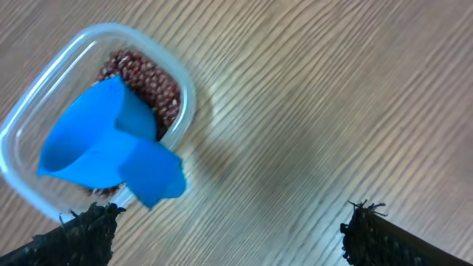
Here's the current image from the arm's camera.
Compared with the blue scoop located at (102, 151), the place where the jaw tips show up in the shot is lower.
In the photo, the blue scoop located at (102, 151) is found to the left of the gripper.
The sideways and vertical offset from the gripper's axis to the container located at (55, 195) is 15.1 cm to the left and 6.0 cm down.
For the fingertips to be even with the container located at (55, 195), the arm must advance 8.6 cm.
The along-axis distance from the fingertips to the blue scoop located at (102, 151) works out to 6.0 cm.
